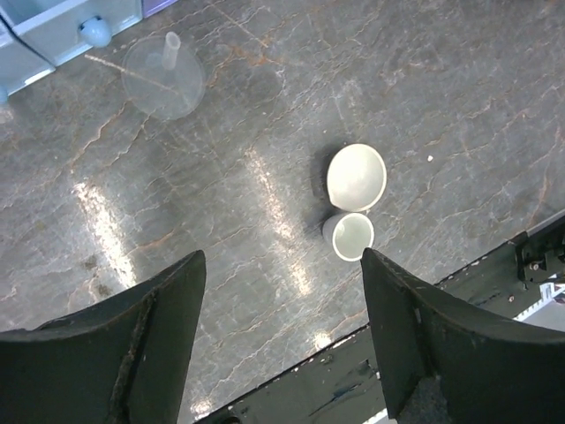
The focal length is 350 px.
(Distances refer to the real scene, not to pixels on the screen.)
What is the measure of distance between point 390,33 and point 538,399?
1.208 ft

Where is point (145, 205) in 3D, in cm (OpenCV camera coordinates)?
(-11.8, -0.7, 28.7)

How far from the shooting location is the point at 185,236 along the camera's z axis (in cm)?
30.3

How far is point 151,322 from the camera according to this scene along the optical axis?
0.297ft

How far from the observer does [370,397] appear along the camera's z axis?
1.329 ft

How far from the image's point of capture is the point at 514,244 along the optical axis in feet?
1.51

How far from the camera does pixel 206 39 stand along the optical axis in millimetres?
284

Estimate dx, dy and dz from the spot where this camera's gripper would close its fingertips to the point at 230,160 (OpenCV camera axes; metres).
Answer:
(-0.048, -0.066, 0.157)

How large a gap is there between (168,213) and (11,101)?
134 mm

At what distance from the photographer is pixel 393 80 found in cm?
35.5

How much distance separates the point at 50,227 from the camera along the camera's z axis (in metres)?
0.26

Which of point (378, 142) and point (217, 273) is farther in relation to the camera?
point (378, 142)

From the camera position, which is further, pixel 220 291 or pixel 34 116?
pixel 220 291

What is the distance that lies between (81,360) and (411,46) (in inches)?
15.53

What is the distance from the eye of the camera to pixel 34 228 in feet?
0.85

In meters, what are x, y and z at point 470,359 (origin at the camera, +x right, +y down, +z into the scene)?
(0.033, 0.026, 0.061)

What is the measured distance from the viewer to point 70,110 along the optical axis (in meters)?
0.26

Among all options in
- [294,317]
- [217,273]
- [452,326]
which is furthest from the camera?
[294,317]

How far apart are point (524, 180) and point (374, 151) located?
26.0cm

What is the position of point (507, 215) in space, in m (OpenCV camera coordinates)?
(0.289, 0.003, 0.449)

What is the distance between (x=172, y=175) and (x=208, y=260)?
0.08 meters

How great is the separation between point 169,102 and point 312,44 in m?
0.14

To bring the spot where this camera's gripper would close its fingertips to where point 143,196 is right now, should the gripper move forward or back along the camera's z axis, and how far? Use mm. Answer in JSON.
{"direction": "forward", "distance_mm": 136}

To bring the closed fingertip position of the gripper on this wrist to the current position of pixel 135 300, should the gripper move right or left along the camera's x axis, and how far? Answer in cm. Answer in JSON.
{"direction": "left", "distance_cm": 3.8}

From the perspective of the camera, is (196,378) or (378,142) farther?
(378,142)

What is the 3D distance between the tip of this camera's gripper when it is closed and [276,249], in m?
0.19

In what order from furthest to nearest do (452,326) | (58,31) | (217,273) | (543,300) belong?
(543,300) → (217,273) → (58,31) → (452,326)
